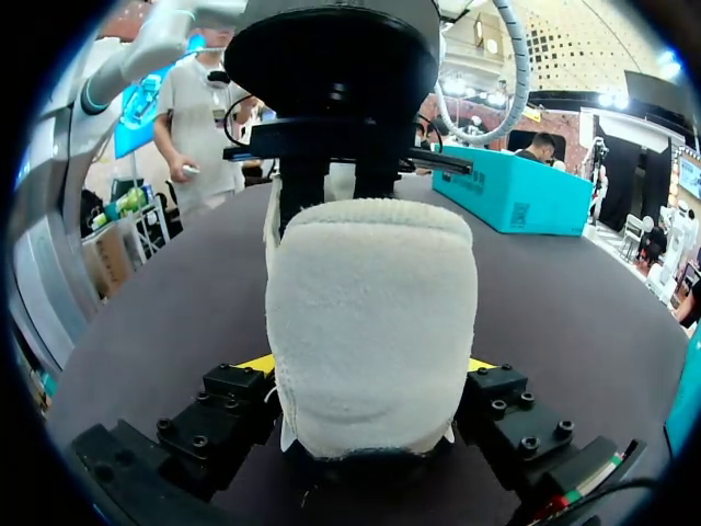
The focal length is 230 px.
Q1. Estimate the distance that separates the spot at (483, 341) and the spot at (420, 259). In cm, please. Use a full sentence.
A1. The direct distance between the spot at (483, 341) and the spot at (420, 259) works out to 14.3 cm.

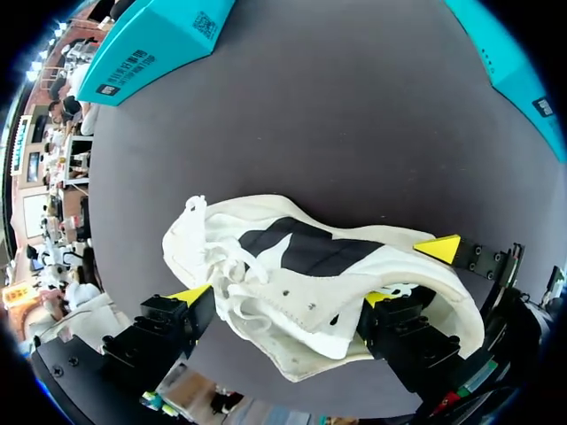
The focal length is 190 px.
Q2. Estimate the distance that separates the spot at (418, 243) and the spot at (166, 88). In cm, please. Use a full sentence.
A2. The direct distance between the spot at (418, 243) and the spot at (166, 88) works out to 39.3 cm.

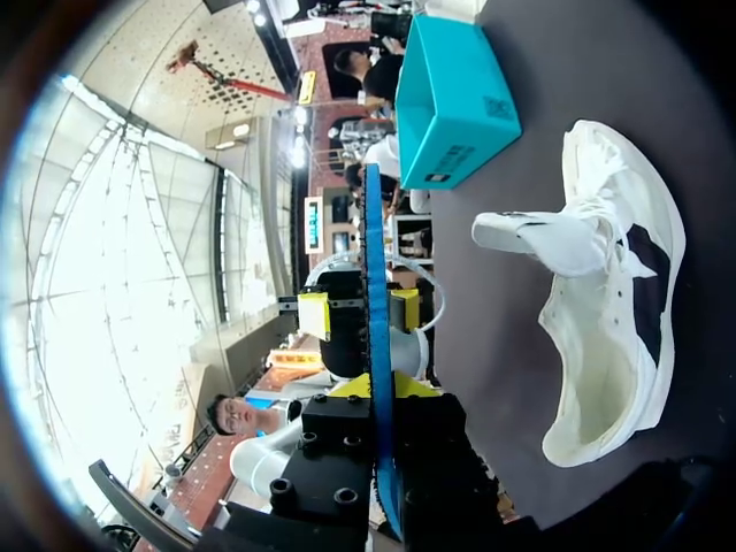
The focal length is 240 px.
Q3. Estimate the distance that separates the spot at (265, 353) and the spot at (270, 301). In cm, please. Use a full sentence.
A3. The direct distance between the spot at (265, 353) and the spot at (270, 301) works out to 163.0 cm.

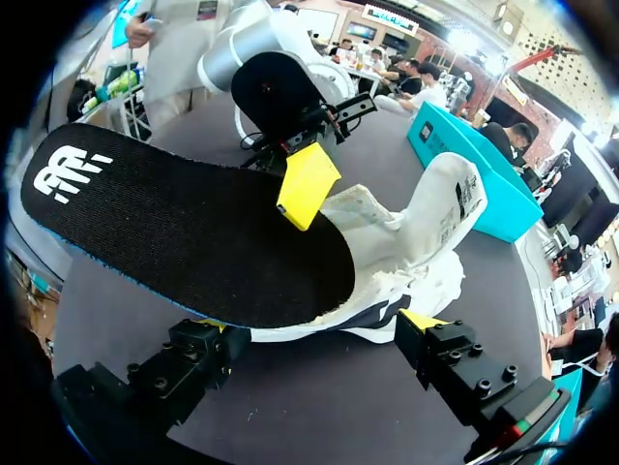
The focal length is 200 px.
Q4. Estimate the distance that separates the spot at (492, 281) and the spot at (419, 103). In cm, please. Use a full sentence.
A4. The direct distance between the spot at (492, 281) and the spot at (419, 103) works out to 200.7 cm.

